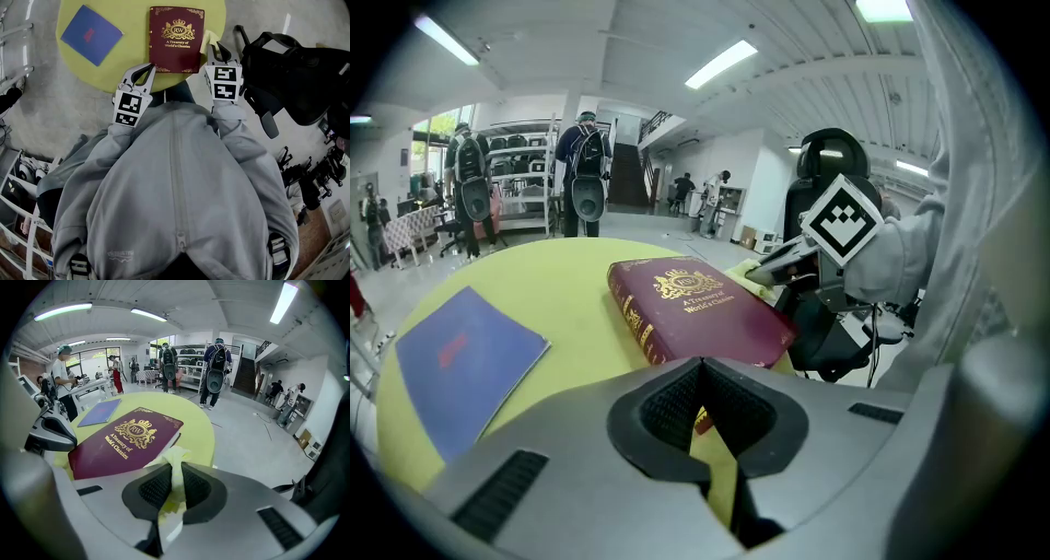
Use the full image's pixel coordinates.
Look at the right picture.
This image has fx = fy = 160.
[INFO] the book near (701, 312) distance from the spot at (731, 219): 4.3 metres
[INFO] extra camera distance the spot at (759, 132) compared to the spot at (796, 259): 2.8 metres
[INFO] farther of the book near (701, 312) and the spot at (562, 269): the spot at (562, 269)
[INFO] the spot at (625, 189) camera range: 5.3 metres
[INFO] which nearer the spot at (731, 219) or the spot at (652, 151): the spot at (731, 219)
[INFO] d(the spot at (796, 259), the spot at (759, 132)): 4.6 metres
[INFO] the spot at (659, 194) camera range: 5.6 metres
